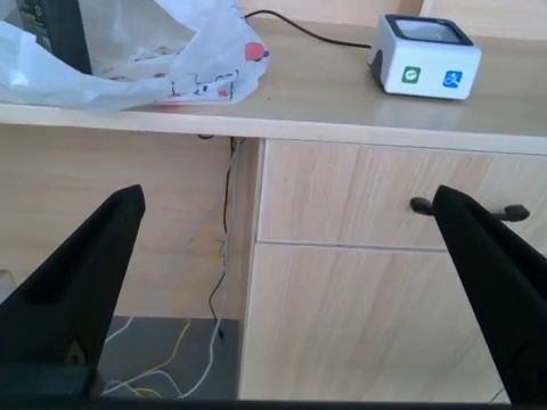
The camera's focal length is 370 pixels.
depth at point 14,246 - 104.1 centimeters
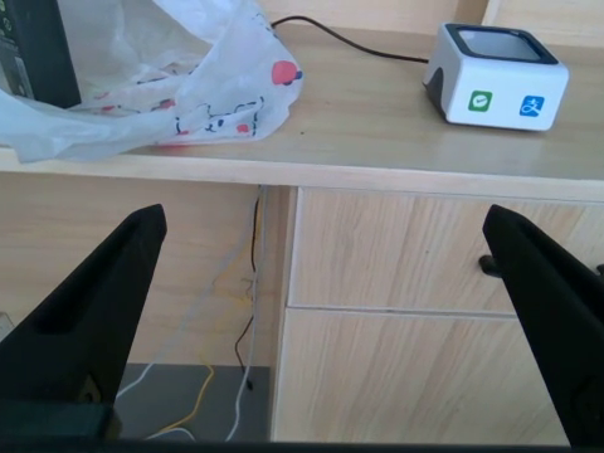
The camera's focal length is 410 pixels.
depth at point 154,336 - 112.0 centimeters
